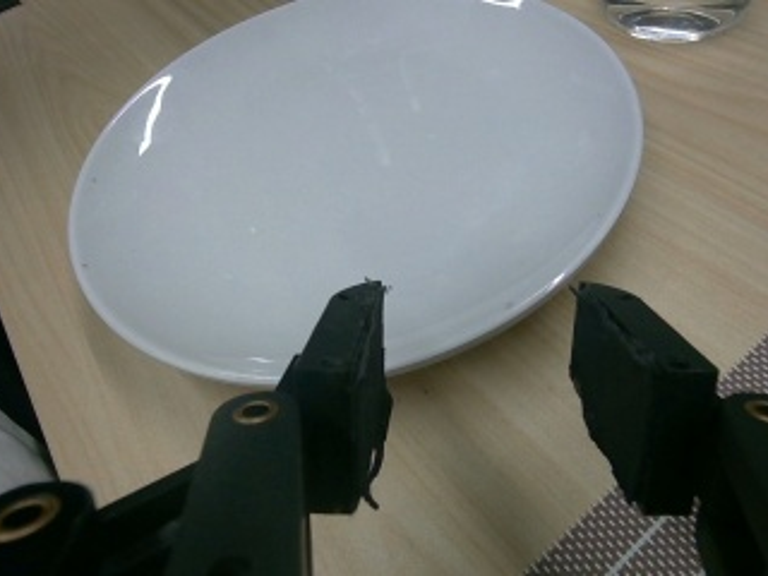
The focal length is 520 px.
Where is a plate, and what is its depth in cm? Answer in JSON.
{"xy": [390, 140], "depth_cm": 20.9}
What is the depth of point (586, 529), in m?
0.126
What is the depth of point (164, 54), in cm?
28.5
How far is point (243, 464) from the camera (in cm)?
6.0
